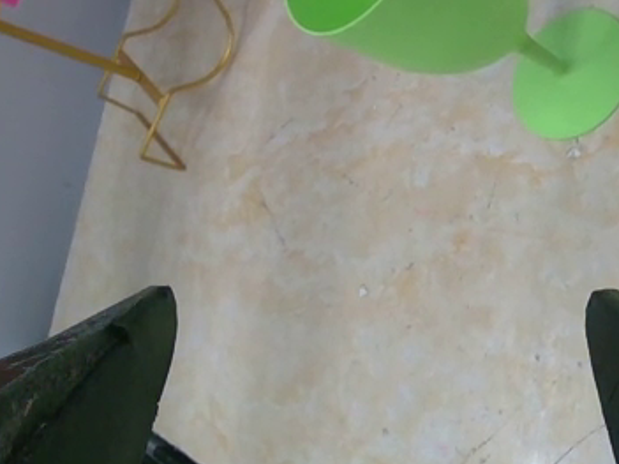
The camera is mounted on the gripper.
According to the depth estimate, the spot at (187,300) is 63.0 centimeters from the camera.
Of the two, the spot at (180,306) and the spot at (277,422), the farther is the spot at (180,306).
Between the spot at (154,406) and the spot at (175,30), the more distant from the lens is the spot at (175,30).
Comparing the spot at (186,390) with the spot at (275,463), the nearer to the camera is the spot at (275,463).
